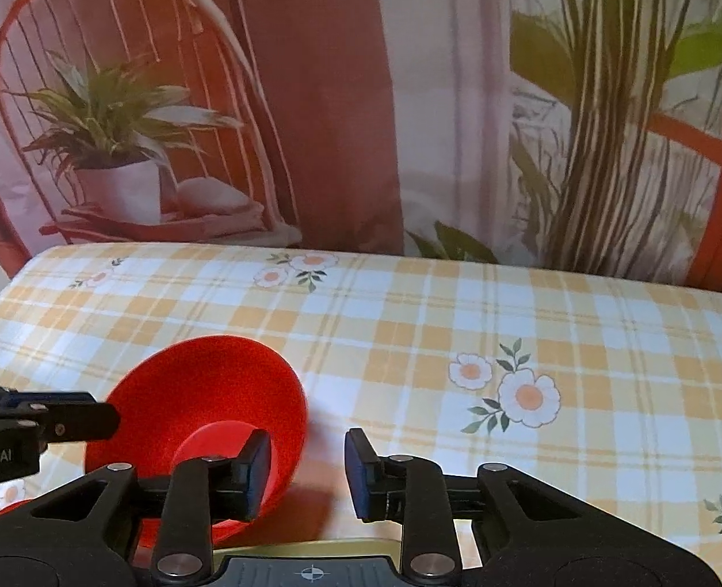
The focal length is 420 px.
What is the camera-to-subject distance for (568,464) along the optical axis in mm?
201

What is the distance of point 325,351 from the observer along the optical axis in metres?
0.276

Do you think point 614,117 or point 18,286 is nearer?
point 614,117

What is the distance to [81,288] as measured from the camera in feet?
1.193

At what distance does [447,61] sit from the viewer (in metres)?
0.291

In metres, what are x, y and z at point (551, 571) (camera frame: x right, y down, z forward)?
(0.030, 0.040, 0.050)

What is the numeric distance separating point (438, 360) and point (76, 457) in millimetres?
249

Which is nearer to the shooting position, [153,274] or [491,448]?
[491,448]

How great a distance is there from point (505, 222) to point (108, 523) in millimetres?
381

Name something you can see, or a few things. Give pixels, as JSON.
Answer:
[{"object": "olive-green dish", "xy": [327, 545]}]

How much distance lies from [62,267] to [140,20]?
284 millimetres

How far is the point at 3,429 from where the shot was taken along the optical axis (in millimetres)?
97

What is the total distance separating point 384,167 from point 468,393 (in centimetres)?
22.1

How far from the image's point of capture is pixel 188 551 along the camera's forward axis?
2.07 inches

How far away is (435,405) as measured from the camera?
239 mm

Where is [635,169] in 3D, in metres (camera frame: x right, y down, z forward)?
(0.228, -0.107, 0.292)

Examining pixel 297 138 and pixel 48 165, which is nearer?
pixel 297 138

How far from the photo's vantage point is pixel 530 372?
24.9cm
